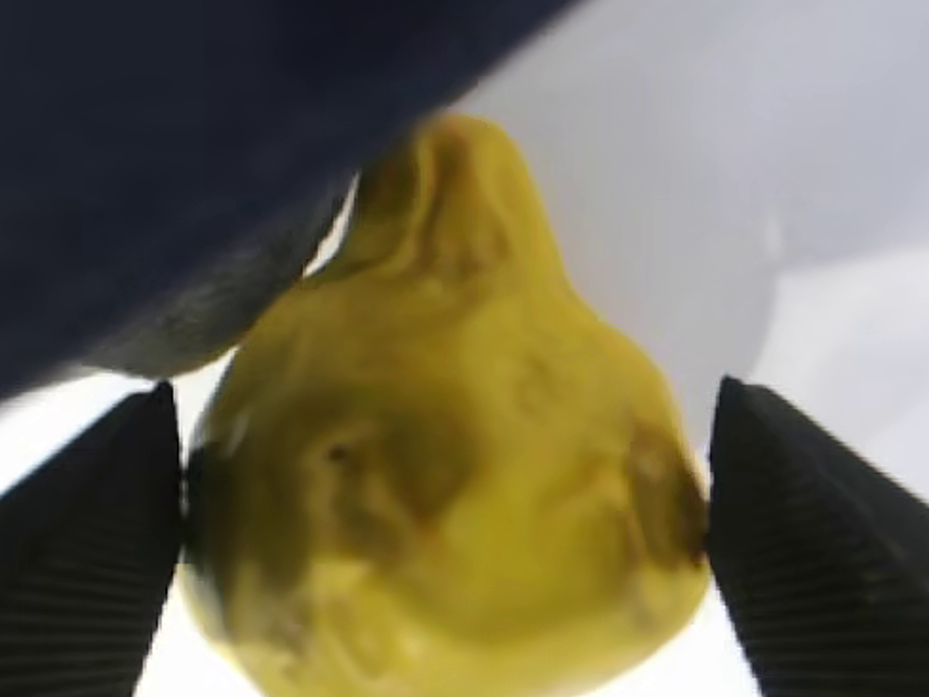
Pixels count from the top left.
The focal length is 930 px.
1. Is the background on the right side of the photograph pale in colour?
Yes, the background on the right side is pale.
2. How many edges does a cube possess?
Twelve edges
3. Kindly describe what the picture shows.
The picture shows a close view of a shiny, yellow, pear-shaped object between two dark ribbed gripper fingers, with a dark blue shape across the upper left and a pale background.
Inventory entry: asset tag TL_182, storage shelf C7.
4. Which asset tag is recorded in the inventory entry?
TL_182
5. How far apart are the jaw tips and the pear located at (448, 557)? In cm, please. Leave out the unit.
1.8
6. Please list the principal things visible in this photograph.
A yellow pear-shaped object, two dark ribbed gripper fingers, a dark blue shape, a grey rounded object and a pale background.
